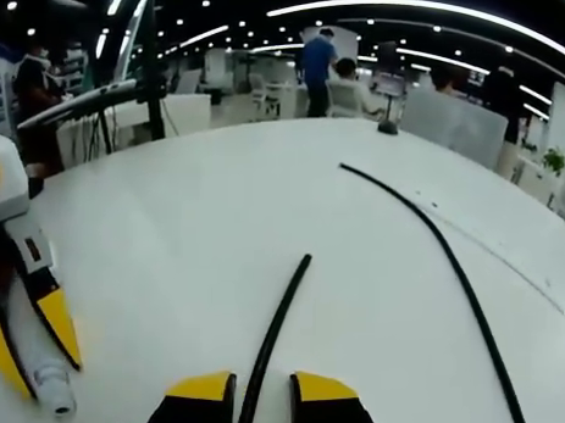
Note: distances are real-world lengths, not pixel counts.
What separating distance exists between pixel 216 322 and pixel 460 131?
3.532ft

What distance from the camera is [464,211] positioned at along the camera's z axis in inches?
12.81

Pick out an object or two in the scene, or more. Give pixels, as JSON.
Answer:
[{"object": "black cable", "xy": [278, 310]}]

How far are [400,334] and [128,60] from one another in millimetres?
608

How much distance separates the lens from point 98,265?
0.177 m

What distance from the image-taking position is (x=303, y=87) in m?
3.698

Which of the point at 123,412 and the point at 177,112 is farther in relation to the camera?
the point at 177,112

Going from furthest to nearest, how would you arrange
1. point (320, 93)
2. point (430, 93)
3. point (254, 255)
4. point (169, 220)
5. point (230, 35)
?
point (230, 35) > point (320, 93) > point (430, 93) > point (169, 220) > point (254, 255)

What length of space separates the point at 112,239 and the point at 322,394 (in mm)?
228

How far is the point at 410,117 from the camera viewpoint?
969 mm

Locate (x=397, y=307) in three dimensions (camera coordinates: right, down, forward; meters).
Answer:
(0.085, 0.066, 0.164)

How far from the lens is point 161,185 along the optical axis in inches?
12.44

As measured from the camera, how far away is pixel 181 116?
1.693 metres

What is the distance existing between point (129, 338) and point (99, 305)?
43 mm

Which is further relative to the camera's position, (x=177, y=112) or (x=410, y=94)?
(x=177, y=112)

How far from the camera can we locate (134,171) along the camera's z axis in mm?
367

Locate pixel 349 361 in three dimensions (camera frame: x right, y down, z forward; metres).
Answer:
(0.041, 0.084, 0.127)

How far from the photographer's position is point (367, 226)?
0.848ft
